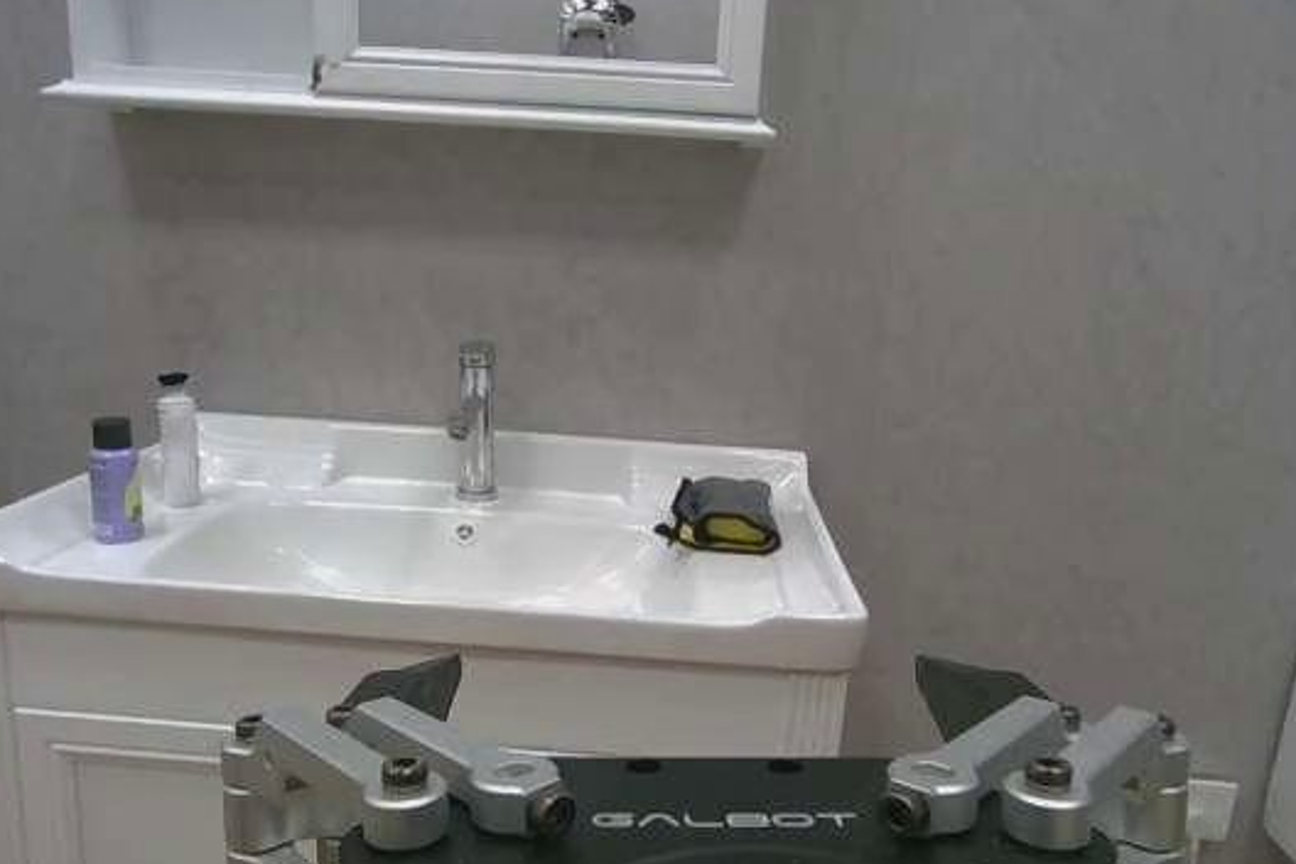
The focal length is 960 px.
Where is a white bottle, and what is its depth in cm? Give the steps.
Position in the image: (177, 408)
Opposite edges: (174, 373), (182, 506)
Apparent size = √((182 - 174)² + (506 - 373)²) = 133 px
True size ≈ 14.4 cm
Depth = focal length · true size / apparent size = 960 · 14.4 / 133 = 103.9 cm
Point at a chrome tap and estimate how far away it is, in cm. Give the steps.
Position in the image: (472, 428)
Opposite edges: (472, 342), (472, 499)
Apparent size = 499 - 342 = 157 px
True size ≈ 18.9 cm
Depth = focal length · true size / apparent size = 960 · 18.9 / 157 = 115.6 cm
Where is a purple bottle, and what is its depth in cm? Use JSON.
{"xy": [111, 465], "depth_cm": 89.2}
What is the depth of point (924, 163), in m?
1.099
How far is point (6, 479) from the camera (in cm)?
122.5
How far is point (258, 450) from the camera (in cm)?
116.5
